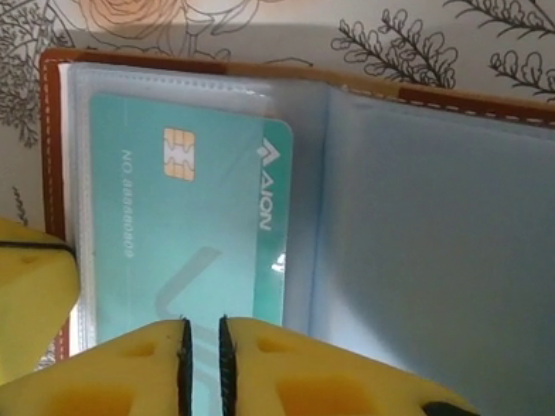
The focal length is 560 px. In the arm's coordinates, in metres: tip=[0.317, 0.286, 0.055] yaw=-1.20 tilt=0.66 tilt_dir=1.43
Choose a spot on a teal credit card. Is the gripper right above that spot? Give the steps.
Teal credit card: pixel (190, 181)
Spot straight below the gripper: (271, 291)
Error right in the image ≈ -0.020 m
Error up in the image ≈ 0.022 m
Image right, in the arm's axes = (cos(yaw), sin(yaw)) = (cos(-1.20), sin(-1.20)) = (0.362, -0.932)
Image up, in the arm's axes = (-sin(yaw), cos(yaw)) = (0.932, 0.362)
Move = error right * image right + error up * image up = -0.020 * (0.362, -0.932) + 0.022 * (0.932, 0.362) = (0.013, 0.027) m
Target = tip + move = (0.317, 0.286) + (0.013, 0.027) = (0.330, 0.313) m
Length of the move = sqrt(0.013^2 + 0.027^2) = 0.030 m
Lined up (within 0.02 m)? 0.030 >= 0.02, so no
